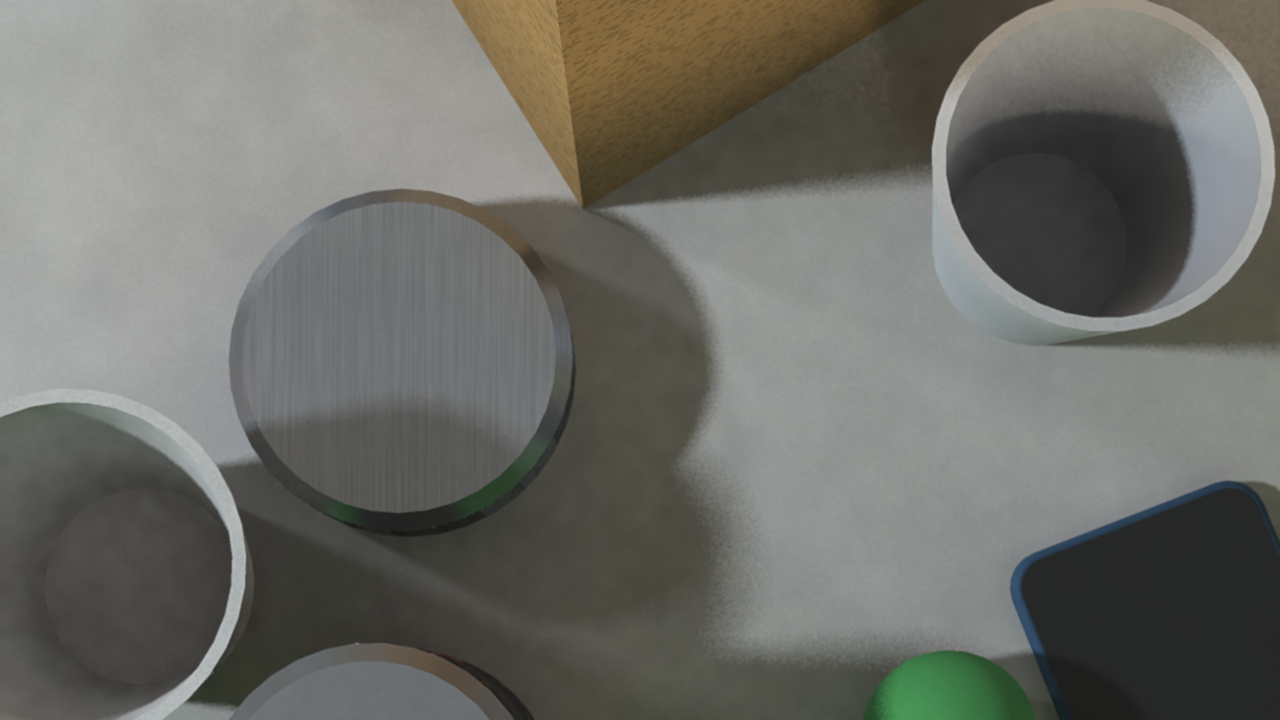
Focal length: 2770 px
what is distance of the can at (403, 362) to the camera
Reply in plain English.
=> From the lens, the can at (403, 362) is about 68 centimetres away.
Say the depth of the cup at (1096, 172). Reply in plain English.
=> The camera is separated from the cup at (1096, 172) by 71 centimetres.
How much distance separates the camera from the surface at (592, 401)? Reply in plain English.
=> The range from the camera to the surface at (592, 401) is 71 centimetres.
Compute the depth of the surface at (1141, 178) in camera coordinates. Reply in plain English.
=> The surface at (1141, 178) sits 69 centimetres from the camera.
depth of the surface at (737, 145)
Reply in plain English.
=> Seen from the camera, the surface at (737, 145) lies at a depth of 72 centimetres.
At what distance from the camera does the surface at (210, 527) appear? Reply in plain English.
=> In camera coordinates, the surface at (210, 527) has a depth of 71 centimetres.
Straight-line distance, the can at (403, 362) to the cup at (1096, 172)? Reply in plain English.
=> The distance separating the can at (403, 362) and the cup at (1096, 172) is roughly 19 centimetres.
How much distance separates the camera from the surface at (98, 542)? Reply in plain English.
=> The distance from the camera to the surface at (98, 542) is 71 centimetres.
